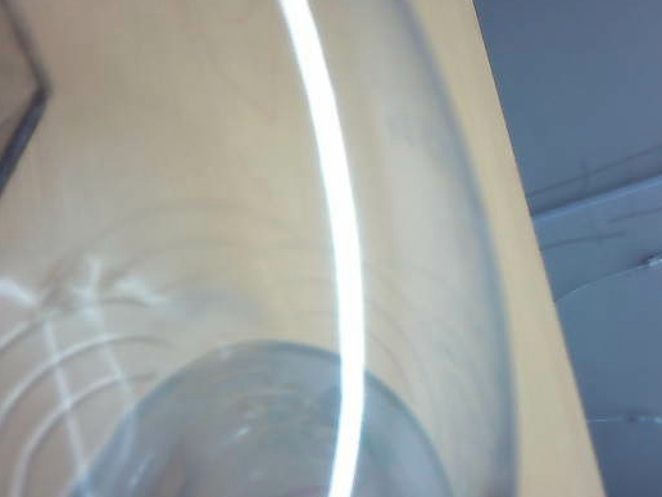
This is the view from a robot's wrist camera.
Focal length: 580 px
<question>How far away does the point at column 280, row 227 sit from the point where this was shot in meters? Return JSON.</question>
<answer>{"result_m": 0.296}</answer>
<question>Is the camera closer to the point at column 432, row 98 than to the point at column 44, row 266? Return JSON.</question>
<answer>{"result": false}</answer>
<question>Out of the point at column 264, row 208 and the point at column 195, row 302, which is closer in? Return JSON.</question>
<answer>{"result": "point at column 195, row 302"}</answer>
